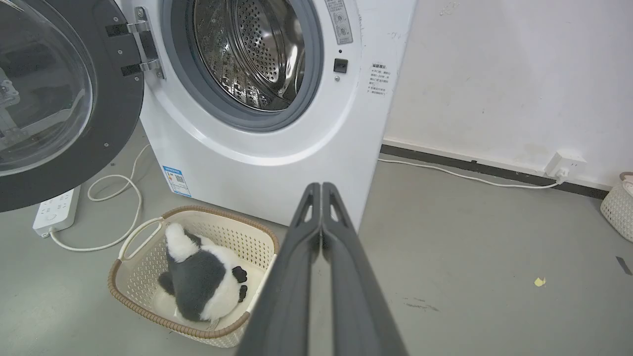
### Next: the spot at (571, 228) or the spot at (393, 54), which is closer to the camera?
Looks like the spot at (393, 54).

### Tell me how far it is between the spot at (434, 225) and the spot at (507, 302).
Around 26.2 centimeters, point to point.

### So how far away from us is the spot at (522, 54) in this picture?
Estimated at 70.8 centimeters.

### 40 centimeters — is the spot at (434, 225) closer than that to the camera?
No

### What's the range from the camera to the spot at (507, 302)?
58.0 centimeters from the camera.

